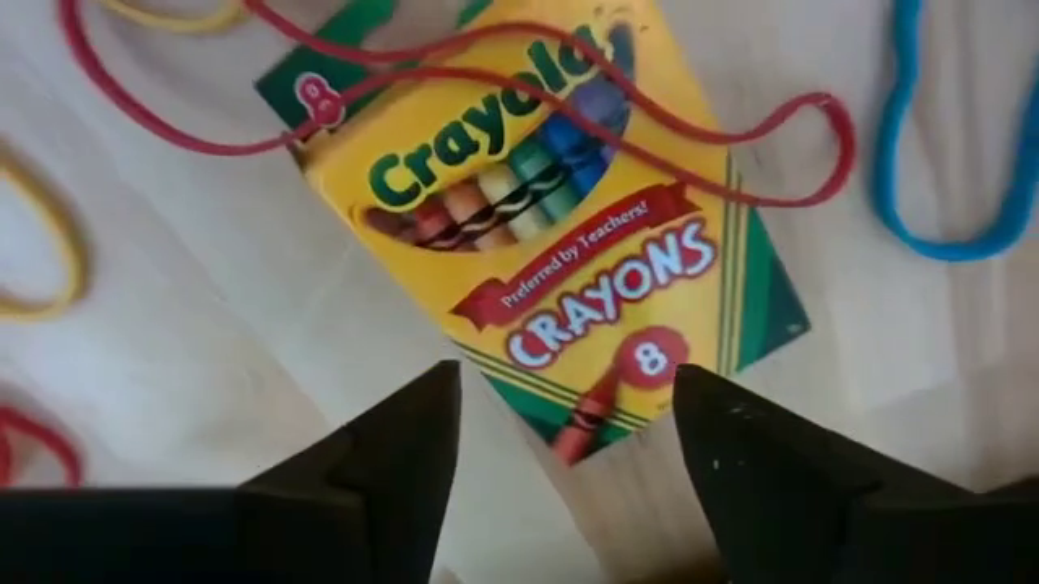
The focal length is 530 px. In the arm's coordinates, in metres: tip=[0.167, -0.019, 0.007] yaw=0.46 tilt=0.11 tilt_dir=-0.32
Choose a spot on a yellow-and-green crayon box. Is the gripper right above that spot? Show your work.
Yellow-and-green crayon box: pixel (544, 244)
Spot straight below the gripper: (562, 350)
Offset right in the image: about -0.005 m
Offset up in the image: about 0.026 m
Image right, in the arm's axes = (cos(yaw), sin(yaw)) = (cos(0.46), sin(0.46)) = (0.896, 0.444)
Image up, in the arm's axes = (-sin(yaw), cos(yaw)) = (-0.444, 0.896)
Move = offset right * image right + offset up * image up = -0.005 * (0.896, 0.444) + 0.026 * (-0.444, 0.896) = (-0.016, 0.021) m
Goal = tip + move = (0.167, -0.019) + (-0.016, 0.021) = (0.151, 0.002) m
Length of the move = sqrt((-0.016)^2 + 0.021^2) = 0.026 m
Lined up (within 0.02 m)? 0.026 >= 0.02, so no
